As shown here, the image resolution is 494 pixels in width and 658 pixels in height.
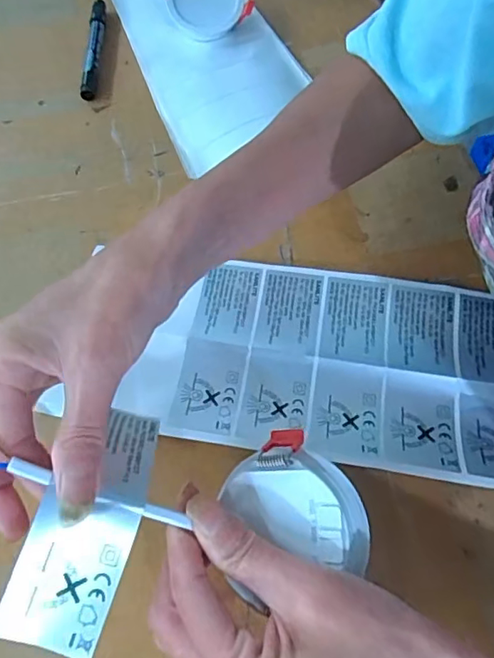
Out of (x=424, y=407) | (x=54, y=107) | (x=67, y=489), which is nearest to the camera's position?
(x=67, y=489)

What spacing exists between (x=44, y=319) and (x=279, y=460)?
0.12 m

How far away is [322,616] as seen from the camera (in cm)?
20.6

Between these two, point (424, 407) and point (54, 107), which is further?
point (54, 107)

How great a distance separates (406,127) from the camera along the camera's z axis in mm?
336

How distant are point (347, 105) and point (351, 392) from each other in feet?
0.57

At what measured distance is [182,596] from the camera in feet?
0.71

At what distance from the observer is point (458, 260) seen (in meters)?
0.38

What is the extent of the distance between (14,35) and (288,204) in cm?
40.9

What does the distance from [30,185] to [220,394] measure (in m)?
0.24

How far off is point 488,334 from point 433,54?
0.570 feet

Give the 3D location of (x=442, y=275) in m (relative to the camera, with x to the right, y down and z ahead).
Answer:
(0.134, -0.038, 0.371)

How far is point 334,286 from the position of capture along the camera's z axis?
361mm

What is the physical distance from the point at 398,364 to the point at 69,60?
45.6cm

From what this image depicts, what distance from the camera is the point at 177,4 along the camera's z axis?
46.4cm

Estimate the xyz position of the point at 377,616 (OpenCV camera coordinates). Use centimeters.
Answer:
(4.7, 10.4, 21.1)

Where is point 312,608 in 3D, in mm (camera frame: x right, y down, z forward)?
(23, 100, 207)

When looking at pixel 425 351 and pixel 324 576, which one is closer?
pixel 324 576

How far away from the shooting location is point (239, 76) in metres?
0.45

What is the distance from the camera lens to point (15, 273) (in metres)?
0.38

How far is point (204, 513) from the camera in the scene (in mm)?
231

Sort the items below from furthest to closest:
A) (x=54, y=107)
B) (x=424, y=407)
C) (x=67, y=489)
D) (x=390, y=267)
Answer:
(x=54, y=107), (x=390, y=267), (x=424, y=407), (x=67, y=489)

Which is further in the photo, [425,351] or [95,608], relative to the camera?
[425,351]
